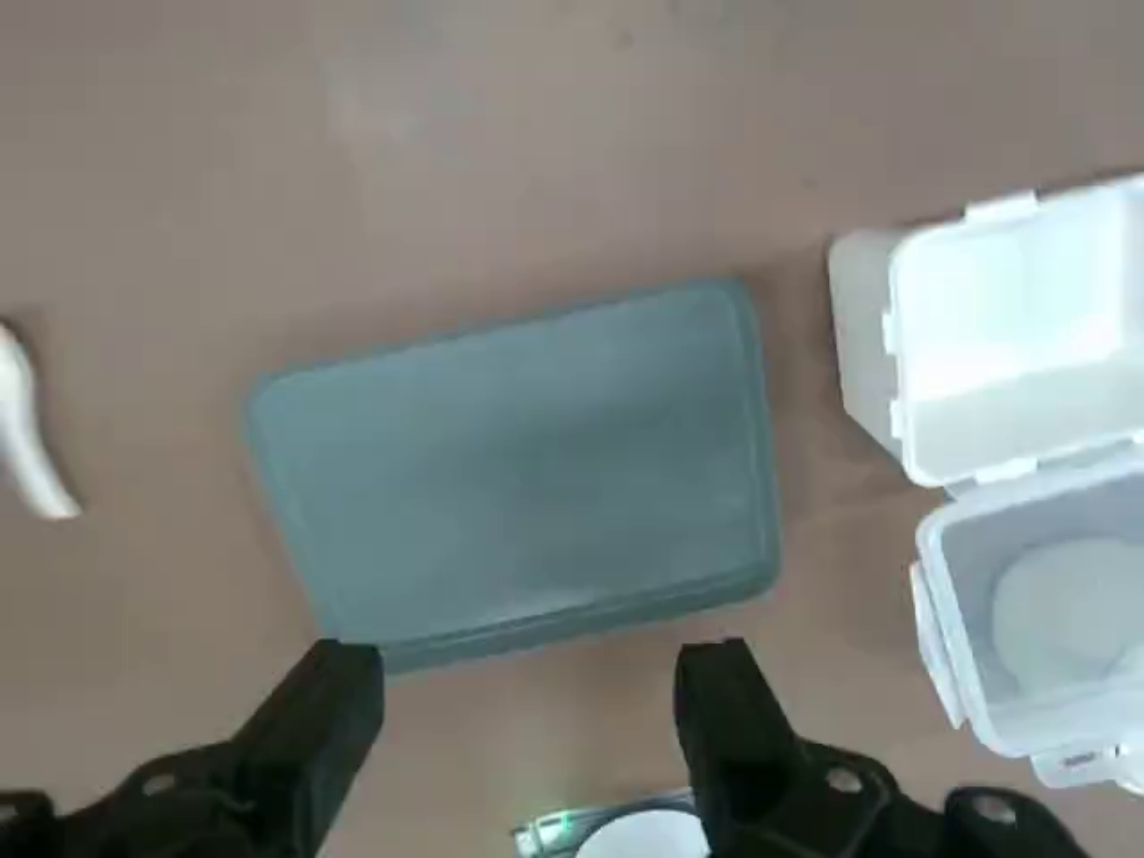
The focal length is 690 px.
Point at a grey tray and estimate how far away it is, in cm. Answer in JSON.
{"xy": [549, 478], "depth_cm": 49.4}
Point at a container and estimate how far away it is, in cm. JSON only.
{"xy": [991, 326], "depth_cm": 47.9}
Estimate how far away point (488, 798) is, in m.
0.601
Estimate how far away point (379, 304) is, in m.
0.452
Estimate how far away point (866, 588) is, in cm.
55.2
